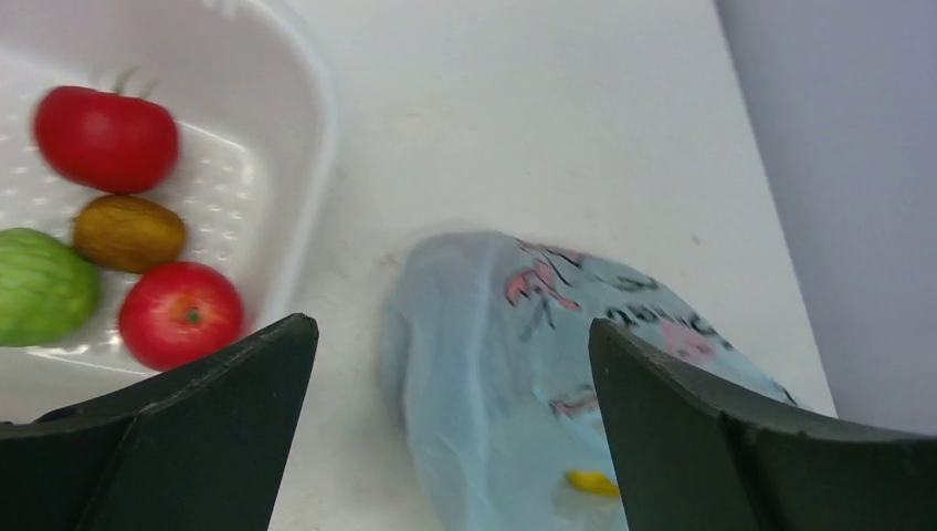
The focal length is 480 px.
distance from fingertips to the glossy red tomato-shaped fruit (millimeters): 286
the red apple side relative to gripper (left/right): left
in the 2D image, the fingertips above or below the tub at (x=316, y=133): below
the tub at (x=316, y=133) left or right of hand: left
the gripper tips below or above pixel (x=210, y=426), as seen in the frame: above
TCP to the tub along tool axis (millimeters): 167
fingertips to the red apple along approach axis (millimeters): 84
